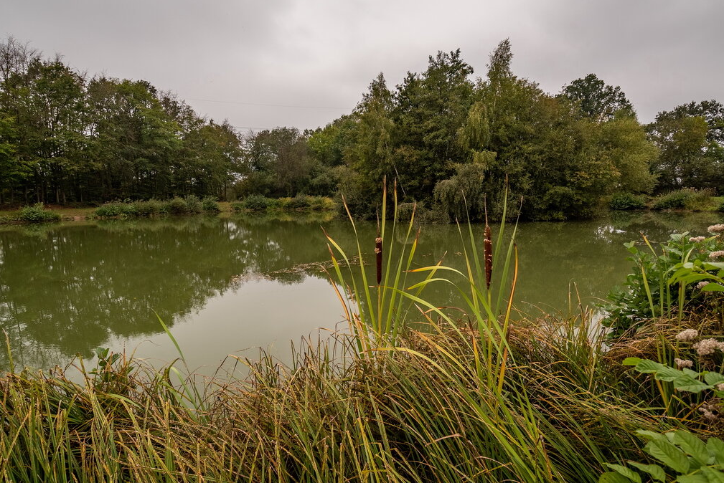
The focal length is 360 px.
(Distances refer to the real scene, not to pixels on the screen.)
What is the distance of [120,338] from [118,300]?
6.31 ft

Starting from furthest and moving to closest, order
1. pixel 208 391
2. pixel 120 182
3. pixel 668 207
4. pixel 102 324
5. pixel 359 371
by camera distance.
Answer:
1. pixel 120 182
2. pixel 668 207
3. pixel 102 324
4. pixel 208 391
5. pixel 359 371

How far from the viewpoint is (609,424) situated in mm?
1205

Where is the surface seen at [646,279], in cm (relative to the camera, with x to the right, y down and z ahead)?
(182, 24, 218)

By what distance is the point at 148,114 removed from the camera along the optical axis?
28288 millimetres

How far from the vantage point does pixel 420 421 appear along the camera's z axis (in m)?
1.18

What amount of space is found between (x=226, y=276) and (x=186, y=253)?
390 centimetres

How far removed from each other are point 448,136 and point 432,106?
209 cm

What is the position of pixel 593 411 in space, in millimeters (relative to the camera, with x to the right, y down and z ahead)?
(847, 621, 1255)

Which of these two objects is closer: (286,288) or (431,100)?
(286,288)

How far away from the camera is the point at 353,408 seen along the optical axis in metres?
1.41

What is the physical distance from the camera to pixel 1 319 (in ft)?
16.1

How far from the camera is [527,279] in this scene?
6046 mm

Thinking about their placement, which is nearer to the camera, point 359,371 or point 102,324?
point 359,371

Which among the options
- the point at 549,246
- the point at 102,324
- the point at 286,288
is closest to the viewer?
the point at 102,324

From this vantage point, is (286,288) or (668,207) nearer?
(286,288)

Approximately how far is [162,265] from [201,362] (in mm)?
6328

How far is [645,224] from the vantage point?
587 inches

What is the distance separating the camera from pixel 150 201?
82.7 ft

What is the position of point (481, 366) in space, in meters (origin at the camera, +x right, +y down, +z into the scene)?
(0.49, 0.50, 1.41)

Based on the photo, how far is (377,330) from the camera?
1.53 m

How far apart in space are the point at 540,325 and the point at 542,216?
58.0 feet

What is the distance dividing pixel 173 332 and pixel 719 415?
15.1 feet
